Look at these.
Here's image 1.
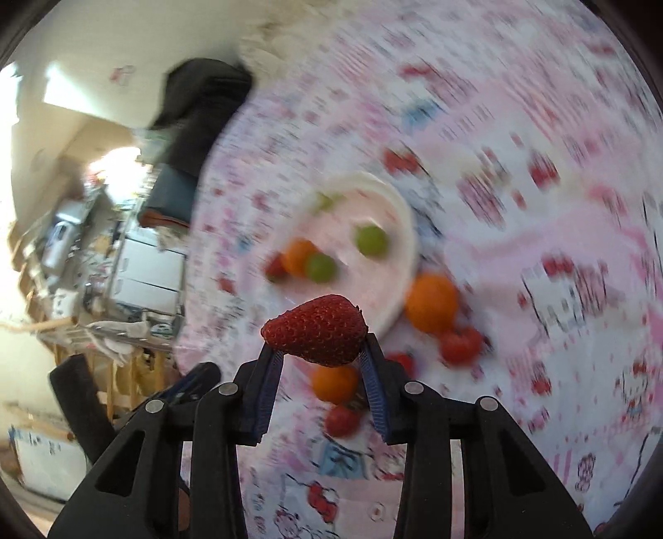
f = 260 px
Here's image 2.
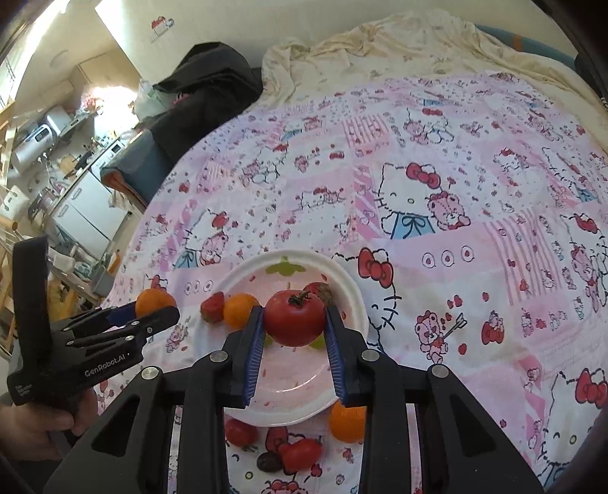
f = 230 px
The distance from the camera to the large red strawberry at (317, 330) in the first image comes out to ten centimetres.
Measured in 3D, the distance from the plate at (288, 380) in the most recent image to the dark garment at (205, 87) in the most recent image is one hundred thirteen centimetres.
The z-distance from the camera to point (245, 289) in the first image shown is thirty-nine centimetres.
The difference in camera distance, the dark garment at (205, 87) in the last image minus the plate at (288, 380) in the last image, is sixty centimetres.
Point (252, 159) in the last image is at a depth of forty-seven centimetres.
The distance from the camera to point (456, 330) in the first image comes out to fifteen centimetres.
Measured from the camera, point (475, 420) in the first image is six centimetres away.
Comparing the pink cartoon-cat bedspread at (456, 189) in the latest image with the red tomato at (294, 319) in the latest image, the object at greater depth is the pink cartoon-cat bedspread.
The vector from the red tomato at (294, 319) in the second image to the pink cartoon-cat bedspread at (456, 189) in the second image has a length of twenty-seven centimetres.
